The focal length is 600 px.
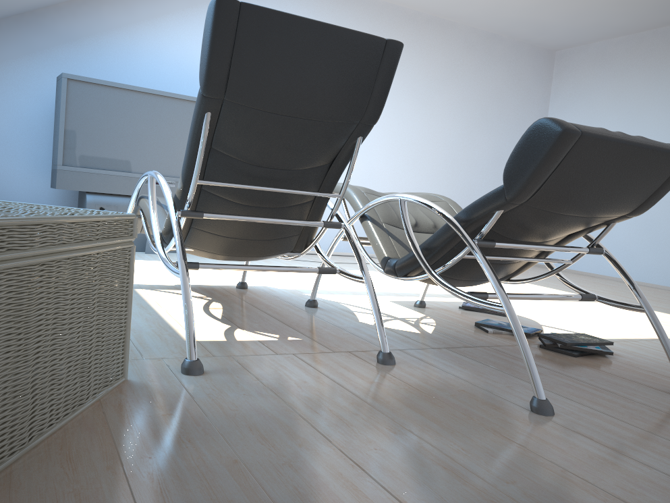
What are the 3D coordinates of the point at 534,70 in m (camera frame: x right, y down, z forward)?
(2.66, -2.42, 7.99)

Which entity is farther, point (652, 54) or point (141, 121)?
point (652, 54)

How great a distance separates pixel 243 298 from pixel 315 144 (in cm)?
137

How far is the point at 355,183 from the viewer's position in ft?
22.7

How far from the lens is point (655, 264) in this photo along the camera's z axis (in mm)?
6723

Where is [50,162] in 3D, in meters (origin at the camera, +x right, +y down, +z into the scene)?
(-2.58, -0.81, 5.44)

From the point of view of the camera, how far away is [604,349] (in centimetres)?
286

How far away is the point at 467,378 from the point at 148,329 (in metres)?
1.31

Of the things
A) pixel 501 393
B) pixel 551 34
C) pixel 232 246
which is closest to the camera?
pixel 501 393

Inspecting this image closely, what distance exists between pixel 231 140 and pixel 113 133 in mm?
3325

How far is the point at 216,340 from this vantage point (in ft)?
7.98

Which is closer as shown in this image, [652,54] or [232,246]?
[232,246]

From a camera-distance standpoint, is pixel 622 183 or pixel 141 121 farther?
pixel 141 121

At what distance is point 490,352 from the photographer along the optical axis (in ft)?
8.85

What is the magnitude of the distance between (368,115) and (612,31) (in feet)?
19.8

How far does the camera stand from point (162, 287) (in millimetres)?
3574

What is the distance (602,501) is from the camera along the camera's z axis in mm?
1321

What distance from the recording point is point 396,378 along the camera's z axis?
2.13 meters

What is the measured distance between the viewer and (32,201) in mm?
5407

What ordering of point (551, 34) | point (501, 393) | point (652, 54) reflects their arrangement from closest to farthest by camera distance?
point (501, 393), point (652, 54), point (551, 34)

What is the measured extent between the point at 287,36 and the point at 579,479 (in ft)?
5.39

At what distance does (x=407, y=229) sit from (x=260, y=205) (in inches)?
25.1

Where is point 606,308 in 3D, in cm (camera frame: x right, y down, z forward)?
(209, 44, 459)
